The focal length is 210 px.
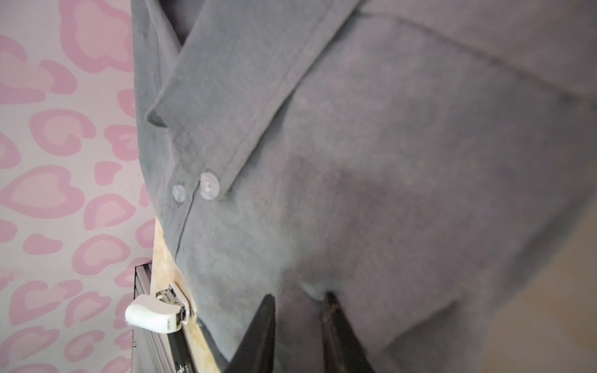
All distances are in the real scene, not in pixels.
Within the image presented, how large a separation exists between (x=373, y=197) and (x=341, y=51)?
4.4 centimetres

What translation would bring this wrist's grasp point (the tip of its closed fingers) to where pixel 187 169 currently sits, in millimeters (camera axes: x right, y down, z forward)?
(-58, -59, 19)

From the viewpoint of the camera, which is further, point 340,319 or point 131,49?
point 131,49

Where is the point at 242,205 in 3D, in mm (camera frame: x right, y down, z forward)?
(-25, 8, 96)

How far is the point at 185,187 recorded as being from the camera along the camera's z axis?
118 millimetres

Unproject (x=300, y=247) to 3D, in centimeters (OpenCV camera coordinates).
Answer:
(0.1, 2.2, 8.4)

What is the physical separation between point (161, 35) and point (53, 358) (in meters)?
0.55

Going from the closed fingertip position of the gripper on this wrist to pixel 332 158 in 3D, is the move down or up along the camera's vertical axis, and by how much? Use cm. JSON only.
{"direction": "up", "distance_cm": 6.0}

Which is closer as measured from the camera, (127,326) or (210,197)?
(210,197)

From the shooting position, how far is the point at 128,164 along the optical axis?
13.13 inches

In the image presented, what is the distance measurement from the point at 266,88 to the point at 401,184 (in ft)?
0.19

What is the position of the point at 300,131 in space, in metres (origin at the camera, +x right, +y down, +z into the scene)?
(0.001, -0.019, 0.076)

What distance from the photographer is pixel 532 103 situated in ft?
0.15

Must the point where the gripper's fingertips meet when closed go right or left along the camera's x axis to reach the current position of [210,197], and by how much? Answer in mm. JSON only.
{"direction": "left", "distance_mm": 40}

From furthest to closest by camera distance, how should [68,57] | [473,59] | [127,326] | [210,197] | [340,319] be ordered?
[127,326] → [68,57] → [210,197] → [340,319] → [473,59]

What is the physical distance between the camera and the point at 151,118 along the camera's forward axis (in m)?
0.12

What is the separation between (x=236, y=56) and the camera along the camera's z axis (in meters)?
0.08

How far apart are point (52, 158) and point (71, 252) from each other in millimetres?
141

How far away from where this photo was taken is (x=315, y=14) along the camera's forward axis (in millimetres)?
66

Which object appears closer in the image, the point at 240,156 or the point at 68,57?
the point at 240,156

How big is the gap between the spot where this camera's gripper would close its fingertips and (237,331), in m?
0.04

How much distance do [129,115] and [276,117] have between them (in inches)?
13.55

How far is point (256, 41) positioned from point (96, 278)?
1.569ft

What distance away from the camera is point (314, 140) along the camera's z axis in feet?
0.24

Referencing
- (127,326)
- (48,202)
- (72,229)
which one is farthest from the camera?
(127,326)

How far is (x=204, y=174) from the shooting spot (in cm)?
10.1

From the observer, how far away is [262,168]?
3.46 inches
